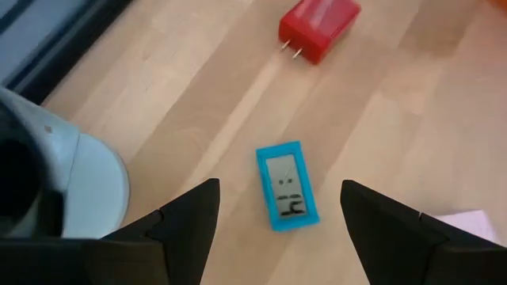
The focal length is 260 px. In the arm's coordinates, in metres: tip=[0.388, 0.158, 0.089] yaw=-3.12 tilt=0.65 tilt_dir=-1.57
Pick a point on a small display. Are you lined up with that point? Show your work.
Small display: at (287, 186)
Spot straight below the gripper: (268, 204)
Gap right in the picture ≈ 0.014 m
Gap up in the picture ≈ 0.014 m
Picture right, in the arm's axes = (cos(yaw), sin(yaw)) = (cos(-3.12), sin(-3.12)) = (-1.000, -0.022)
Picture up, in the arm's axes = (-sin(yaw), cos(yaw)) = (0.022, -1.000)
Move = gap right × picture right + gap up × picture up = 0.014 × (-1.000, -0.022) + 0.014 × (0.022, -1.000) = (-0.014, -0.014) m
Target = tip + move = (0.388, 0.158) + (-0.014, -0.014) = (0.374, 0.144) m
Distance to move = √((-0.014)² + (-0.014)²) = 0.01980 m
Lined up (within 0.02 m)? 0.01980 < 0.02, so yes
